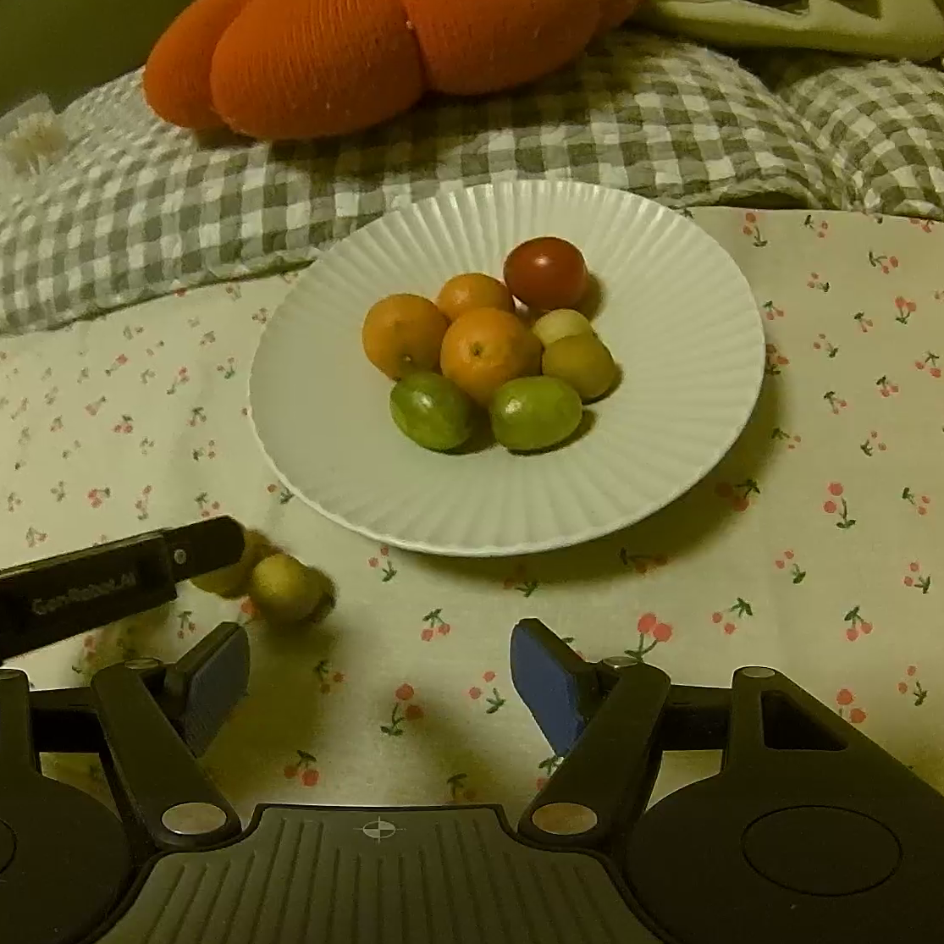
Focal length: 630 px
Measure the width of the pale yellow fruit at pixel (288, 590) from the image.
That'd be about 2.8 centimetres.
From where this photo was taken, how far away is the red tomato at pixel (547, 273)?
The depth is 25.4 centimetres.
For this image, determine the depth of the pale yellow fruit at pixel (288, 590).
The pale yellow fruit at pixel (288, 590) sits about 22.9 centimetres away.
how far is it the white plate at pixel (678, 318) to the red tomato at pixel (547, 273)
roughly 5.9 centimetres
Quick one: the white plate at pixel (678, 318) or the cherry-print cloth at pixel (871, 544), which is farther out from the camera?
The white plate is deeper.
